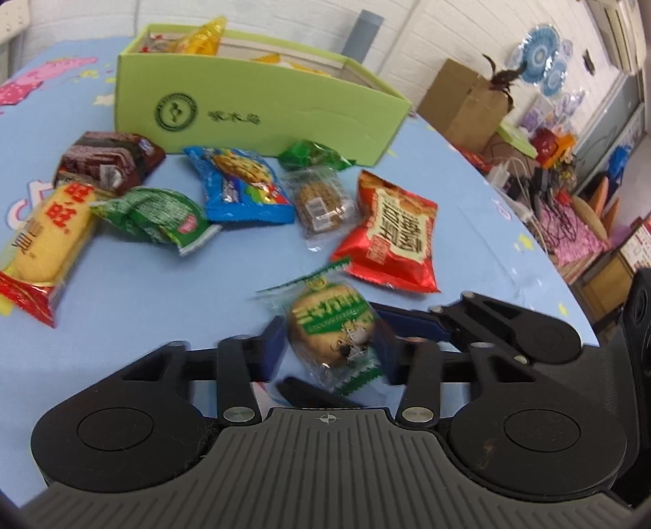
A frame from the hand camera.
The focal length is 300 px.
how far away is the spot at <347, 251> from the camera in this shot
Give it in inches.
8.5 in
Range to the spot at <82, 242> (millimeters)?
134 mm
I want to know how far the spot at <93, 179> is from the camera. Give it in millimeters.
147 mm
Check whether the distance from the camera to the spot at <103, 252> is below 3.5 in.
nope
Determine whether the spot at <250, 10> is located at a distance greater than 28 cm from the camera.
yep
